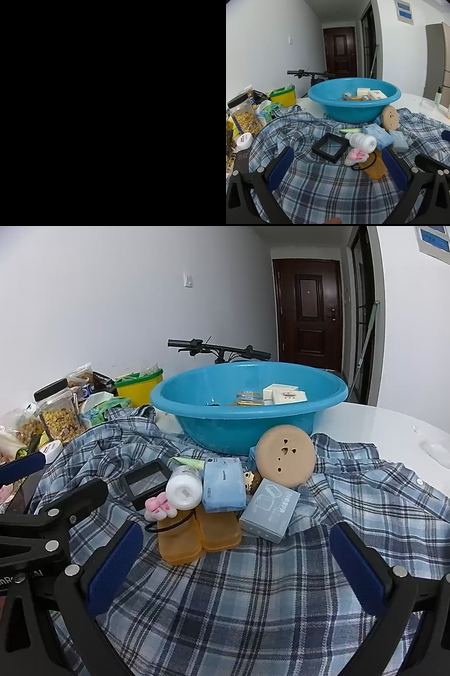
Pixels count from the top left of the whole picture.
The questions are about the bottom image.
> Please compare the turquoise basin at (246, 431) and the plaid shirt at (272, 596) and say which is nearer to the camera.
The plaid shirt.
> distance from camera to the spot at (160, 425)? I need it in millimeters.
483 mm.
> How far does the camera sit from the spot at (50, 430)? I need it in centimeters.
38.4 cm.
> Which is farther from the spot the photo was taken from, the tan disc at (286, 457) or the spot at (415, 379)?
The spot at (415, 379).
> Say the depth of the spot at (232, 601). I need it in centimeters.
15.8 cm.
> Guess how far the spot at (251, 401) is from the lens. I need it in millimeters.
417 mm.
